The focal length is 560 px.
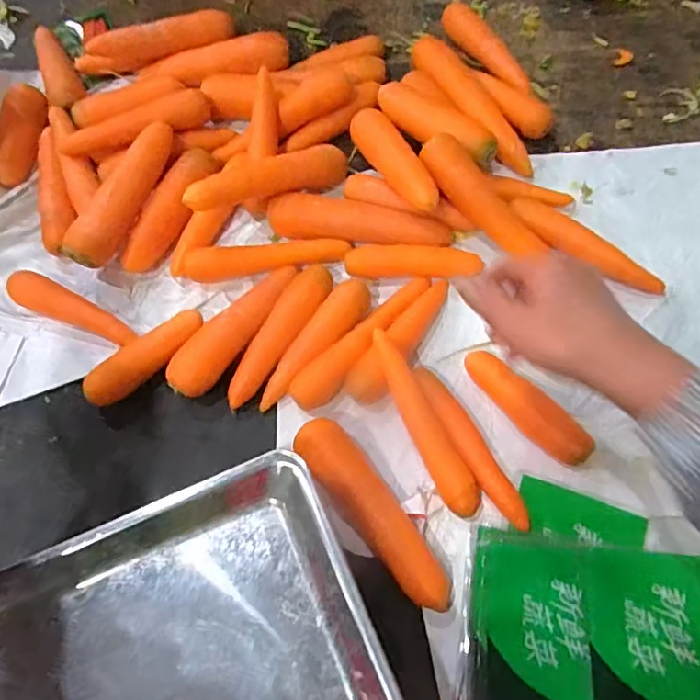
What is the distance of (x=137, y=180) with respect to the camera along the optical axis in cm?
54.4

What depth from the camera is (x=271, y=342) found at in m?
0.499

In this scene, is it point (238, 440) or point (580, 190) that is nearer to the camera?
point (238, 440)

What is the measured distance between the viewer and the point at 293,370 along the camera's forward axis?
19.31 inches

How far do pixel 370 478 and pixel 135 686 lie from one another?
0.208m

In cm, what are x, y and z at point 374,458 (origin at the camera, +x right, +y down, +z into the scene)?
(2.1, 9.3, 47.6)

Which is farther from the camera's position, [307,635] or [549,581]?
[549,581]

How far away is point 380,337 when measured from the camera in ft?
1.529

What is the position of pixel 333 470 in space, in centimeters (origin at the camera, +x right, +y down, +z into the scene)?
(-1.3, 9.5, 44.1)

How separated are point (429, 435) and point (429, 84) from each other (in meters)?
0.385

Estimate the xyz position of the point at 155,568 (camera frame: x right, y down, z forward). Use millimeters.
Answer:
(-124, 139, 355)

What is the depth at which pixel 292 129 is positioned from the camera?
58.0cm

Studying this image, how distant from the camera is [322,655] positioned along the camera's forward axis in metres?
0.327

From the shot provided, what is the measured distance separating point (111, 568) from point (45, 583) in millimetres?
40

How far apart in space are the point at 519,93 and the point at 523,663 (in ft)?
1.725

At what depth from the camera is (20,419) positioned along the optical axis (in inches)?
20.02

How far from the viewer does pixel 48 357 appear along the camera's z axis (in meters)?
0.529

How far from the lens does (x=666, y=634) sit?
1.323 ft

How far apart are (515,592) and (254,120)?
490mm

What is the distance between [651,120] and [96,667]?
68.5 cm

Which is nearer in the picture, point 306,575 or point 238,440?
point 306,575

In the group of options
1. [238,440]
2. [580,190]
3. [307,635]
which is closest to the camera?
[307,635]

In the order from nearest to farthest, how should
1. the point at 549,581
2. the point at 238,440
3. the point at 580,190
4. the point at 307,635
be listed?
the point at 307,635
the point at 549,581
the point at 238,440
the point at 580,190
